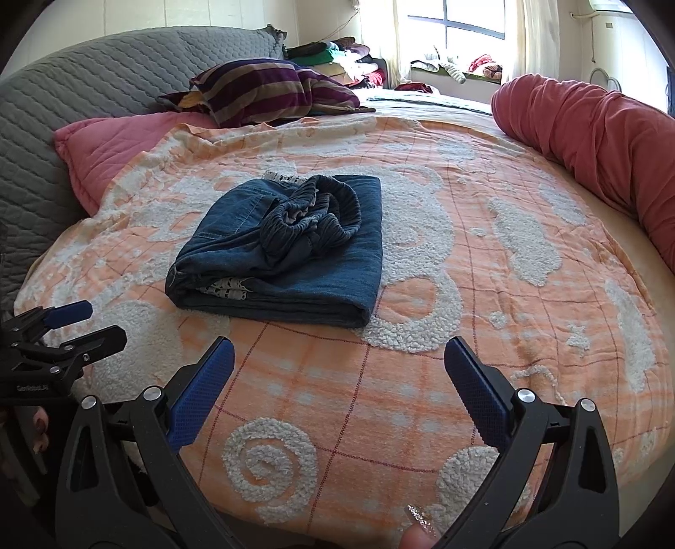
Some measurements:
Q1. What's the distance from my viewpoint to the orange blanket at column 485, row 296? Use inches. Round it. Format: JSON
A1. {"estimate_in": 8}

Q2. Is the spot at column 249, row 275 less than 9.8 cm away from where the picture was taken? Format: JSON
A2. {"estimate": false}

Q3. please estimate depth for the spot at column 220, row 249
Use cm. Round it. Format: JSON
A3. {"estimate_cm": 20}

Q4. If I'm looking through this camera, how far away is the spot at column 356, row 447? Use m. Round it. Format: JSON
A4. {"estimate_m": 0.12}

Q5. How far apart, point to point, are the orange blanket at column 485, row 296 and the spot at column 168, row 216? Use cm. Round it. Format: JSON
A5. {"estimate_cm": 46}

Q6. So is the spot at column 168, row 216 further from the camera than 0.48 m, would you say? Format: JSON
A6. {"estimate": false}

